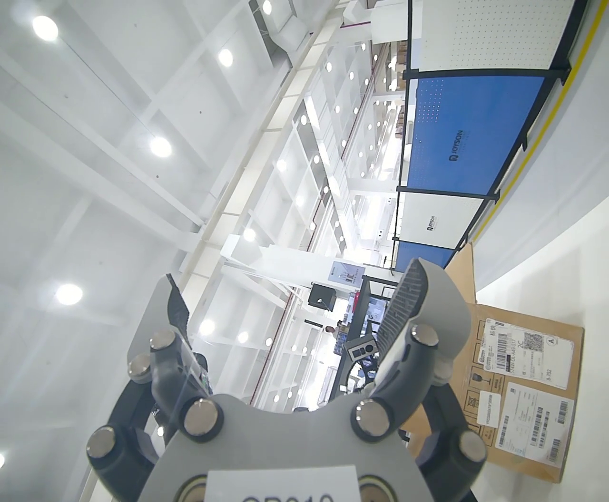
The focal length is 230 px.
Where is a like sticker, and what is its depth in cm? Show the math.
Position in the image: (283, 485)
Edge pixels: (207, 483), (358, 483)
Span in the image = 358 − 207 = 151 px
Actual span ≈ 3.3 cm
Distance from the camera = focal length × actual span ÷ span in the image = 230 × 3.3 ÷ 151 = 5.0 cm
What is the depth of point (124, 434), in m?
0.07
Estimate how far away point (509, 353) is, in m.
0.34
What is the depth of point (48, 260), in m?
3.12
